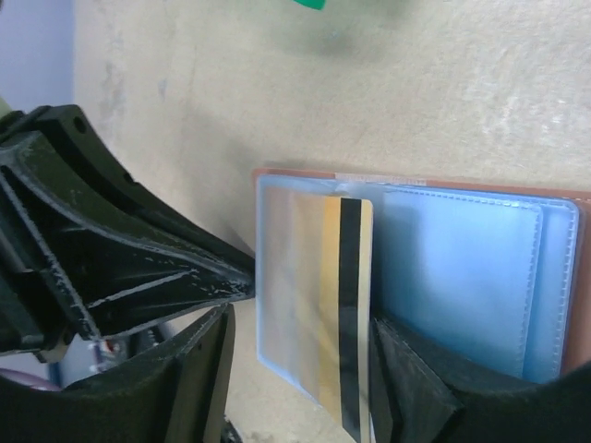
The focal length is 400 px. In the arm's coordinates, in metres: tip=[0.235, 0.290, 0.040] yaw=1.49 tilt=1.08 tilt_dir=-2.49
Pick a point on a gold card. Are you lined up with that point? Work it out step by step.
Gold card: pixel (329, 277)
Going straight down, the gripper lands at: (320, 293)
Offset right in the image ~ 0.005 m
Offset up in the image ~ 0.007 m
Image right, in the arm's axes = (cos(yaw), sin(yaw)) = (cos(1.49), sin(1.49)) = (0.081, 0.997)
Image up, in the arm's axes = (-sin(yaw), cos(yaw)) = (-0.997, 0.081)
Move = offset right * image right + offset up * image up = 0.005 * (0.081, 0.997) + 0.007 * (-0.997, 0.081) = (-0.007, 0.006) m
Target = tip + move = (0.235, 0.290) + (-0.007, 0.006) = (0.228, 0.296) m
Distance to move = sqrt((-0.007)**2 + 0.006**2) = 0.009 m
Lined up (within 0.02 m)? 0.009 < 0.02, so yes
